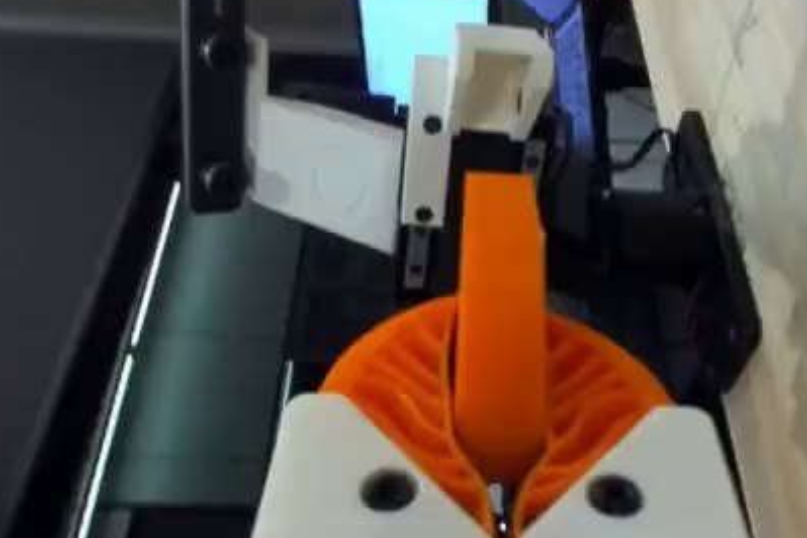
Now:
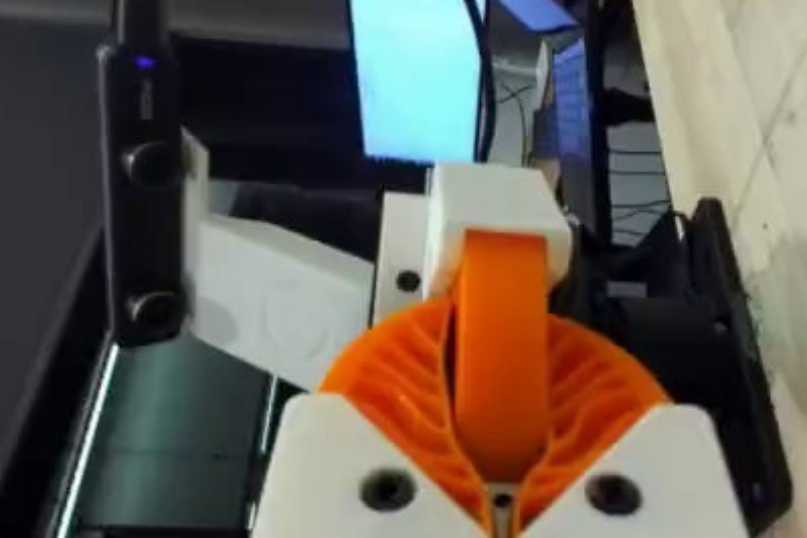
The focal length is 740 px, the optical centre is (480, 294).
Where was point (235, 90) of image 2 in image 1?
hidden
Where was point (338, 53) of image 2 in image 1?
[346, 55]
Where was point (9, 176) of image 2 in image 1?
[29, 180]
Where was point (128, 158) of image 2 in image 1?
[204, 48]
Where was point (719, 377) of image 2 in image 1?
[699, 253]
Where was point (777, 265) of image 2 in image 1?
[746, 149]
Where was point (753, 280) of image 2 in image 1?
[727, 168]
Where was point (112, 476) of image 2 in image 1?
[132, 472]
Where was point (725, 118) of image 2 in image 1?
[703, 41]
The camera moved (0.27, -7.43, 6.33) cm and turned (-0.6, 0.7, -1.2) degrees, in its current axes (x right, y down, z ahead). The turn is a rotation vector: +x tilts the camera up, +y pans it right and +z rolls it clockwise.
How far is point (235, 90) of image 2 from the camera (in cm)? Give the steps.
In image 1: hidden, so can't triangulate
Depth ≈ 352.5 cm
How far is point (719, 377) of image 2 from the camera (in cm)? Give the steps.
In image 1: (699, 253)
Lens distortion: small
With the camera's turn undone = (699, 253) rotated by (0.6, -0.7, 1.2) degrees = (690, 250)
Shift in y = 250 - 377 = -127 px
Pixels from centre = 250 - 294 = -44 px
Depth = (focal length · move down - pixels from centre · move ahead) / shift = (740 · (-7.43) - (-44) · 6.33) / (-127) = (-5498.2 - (-278.52)) / (-127) = -5219.68 / (-127) = 41.1 cm
